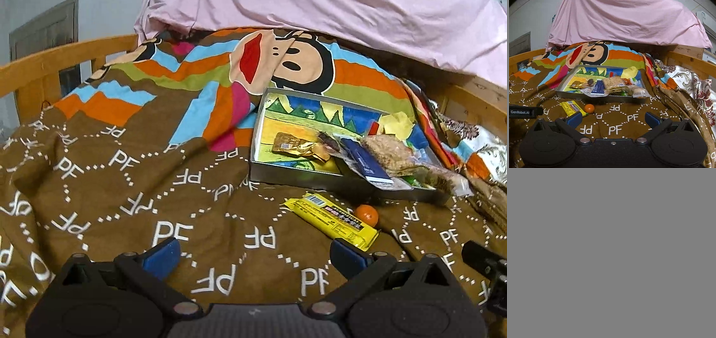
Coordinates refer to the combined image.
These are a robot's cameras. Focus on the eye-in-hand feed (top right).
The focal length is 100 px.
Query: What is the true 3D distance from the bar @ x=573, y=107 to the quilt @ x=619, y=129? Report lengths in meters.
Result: 0.153
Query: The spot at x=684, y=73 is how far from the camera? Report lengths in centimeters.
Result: 37.1
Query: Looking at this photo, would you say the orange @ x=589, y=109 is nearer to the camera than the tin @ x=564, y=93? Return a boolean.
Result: true
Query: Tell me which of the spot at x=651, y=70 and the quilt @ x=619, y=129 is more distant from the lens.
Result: spot at x=651, y=70
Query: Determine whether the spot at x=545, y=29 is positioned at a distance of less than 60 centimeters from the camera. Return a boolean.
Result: false
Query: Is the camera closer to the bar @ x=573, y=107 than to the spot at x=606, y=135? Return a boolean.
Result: false
